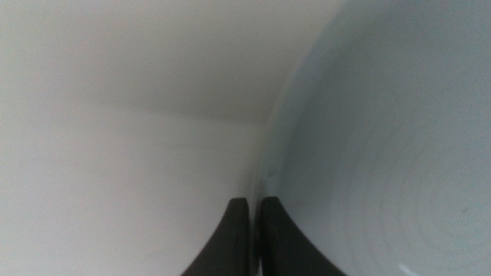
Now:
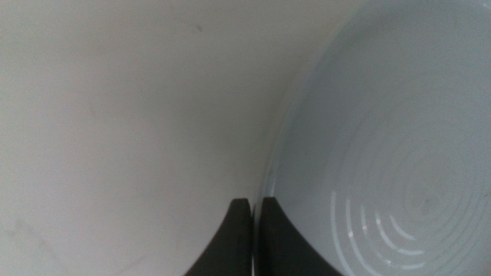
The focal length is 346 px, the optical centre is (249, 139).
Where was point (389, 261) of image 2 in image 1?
out of view
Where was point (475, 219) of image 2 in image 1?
out of view
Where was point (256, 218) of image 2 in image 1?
on the gripper
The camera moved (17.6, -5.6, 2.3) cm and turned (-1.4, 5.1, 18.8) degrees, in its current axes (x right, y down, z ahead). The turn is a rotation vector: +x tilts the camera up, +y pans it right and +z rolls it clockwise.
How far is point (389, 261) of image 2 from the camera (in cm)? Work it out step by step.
Same point in image 1: out of view, so can't triangulate
Estimated depth ≈ 13.9 cm
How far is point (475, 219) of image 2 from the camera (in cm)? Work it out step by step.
Same point in image 1: out of view, so can't triangulate
Estimated depth ≈ 14.9 cm
